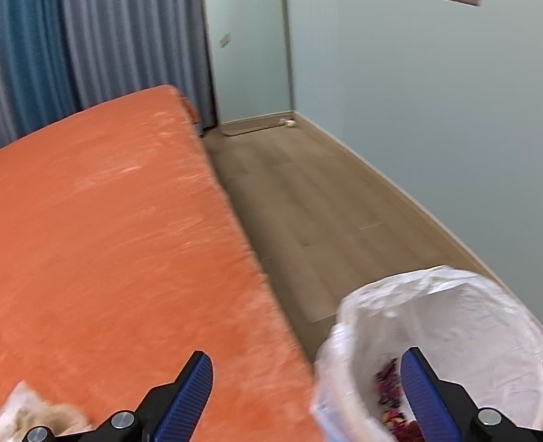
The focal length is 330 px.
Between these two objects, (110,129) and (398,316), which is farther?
(110,129)

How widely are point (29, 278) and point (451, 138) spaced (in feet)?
3.968

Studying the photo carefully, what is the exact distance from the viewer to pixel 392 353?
1.346 feet

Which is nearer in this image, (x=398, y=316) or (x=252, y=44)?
(x=398, y=316)

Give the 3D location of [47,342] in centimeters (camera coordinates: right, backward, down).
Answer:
(-31.2, -34.5, 15.0)

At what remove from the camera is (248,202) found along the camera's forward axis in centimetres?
140.8

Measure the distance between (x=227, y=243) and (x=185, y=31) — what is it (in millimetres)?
1658

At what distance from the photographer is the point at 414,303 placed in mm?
354

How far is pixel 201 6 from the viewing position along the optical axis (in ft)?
5.206

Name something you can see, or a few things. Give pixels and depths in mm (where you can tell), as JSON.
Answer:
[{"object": "crumpled pale wrapper", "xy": [24, 425]}, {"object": "white liner", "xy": [462, 314], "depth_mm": 354}, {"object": "orange bed cover", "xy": [82, 251], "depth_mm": 485}]

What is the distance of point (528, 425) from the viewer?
0.197 m

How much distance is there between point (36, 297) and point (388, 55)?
4.390 feet

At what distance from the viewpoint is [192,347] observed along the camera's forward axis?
33.3cm

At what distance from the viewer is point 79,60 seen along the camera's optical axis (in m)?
1.453

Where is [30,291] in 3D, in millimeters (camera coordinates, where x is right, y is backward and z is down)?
(-403, -421, 98)

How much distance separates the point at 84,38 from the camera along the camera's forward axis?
1.399m

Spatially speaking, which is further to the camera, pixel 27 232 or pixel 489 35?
pixel 489 35

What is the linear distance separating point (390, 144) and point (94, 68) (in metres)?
1.637
